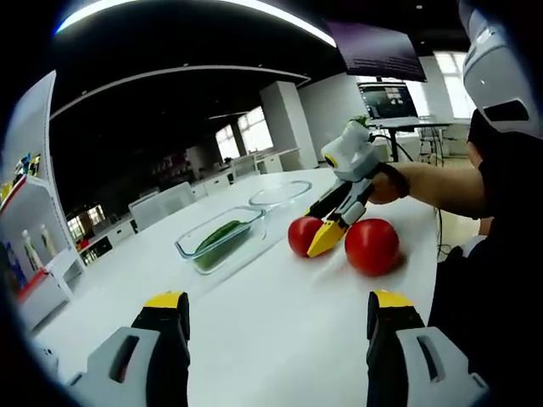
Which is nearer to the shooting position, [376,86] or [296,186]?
[296,186]

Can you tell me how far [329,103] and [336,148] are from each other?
4.93 m

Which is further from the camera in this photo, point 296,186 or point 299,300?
point 296,186

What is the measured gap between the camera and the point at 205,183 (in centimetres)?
244.2

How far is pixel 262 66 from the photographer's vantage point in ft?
9.38

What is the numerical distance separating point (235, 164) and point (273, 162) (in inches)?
32.03

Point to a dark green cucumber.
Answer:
[219,237]

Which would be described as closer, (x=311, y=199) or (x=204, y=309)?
(x=204, y=309)

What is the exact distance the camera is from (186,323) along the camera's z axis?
0.08 metres

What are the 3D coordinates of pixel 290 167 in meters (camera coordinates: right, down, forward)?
(0.331, -0.961, 4.401)

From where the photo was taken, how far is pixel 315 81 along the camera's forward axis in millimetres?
4080

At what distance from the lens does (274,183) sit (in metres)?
0.88

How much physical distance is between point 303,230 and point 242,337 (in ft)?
0.57

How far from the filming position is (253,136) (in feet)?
16.20

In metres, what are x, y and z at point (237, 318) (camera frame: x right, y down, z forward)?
(-0.052, 0.147, 0.198)

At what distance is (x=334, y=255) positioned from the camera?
266 mm

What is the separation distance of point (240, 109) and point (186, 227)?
481.9cm

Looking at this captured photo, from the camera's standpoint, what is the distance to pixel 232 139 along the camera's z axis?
466.9 centimetres
